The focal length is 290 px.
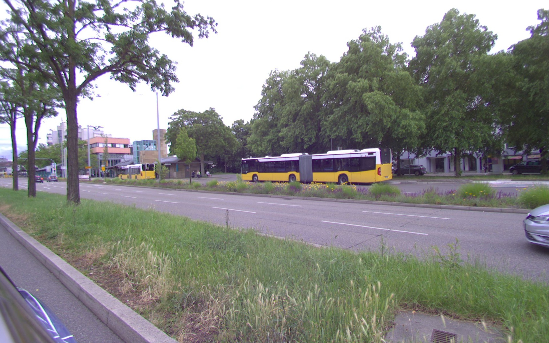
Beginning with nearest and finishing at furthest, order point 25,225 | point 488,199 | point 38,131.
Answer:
1. point 25,225
2. point 488,199
3. point 38,131

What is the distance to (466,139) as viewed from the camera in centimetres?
2534

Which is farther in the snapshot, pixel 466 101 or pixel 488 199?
pixel 466 101

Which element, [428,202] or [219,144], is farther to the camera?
[219,144]

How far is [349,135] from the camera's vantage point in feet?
100

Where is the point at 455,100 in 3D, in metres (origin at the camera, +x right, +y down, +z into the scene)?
(16.14, -5.97, 24.91)

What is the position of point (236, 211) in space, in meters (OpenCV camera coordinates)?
(-1.38, 1.61, 11.70)

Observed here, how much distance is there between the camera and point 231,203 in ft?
49.5

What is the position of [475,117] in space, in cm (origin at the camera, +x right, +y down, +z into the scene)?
(2078, -517, 2888)

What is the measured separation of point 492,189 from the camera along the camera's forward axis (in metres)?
11.7

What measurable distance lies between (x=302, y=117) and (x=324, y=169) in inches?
321

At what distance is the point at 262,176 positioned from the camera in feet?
108

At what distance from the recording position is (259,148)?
1477 inches

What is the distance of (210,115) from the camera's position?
169ft

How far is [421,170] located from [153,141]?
2364 inches

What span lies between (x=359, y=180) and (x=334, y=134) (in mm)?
5817

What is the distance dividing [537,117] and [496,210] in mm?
20926

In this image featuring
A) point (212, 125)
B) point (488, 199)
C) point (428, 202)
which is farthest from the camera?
point (212, 125)

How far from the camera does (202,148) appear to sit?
50.6 metres

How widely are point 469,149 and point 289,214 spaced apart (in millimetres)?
22239

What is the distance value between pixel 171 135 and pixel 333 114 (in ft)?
111

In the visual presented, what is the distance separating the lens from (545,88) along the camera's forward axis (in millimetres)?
23097

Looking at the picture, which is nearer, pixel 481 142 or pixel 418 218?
pixel 418 218
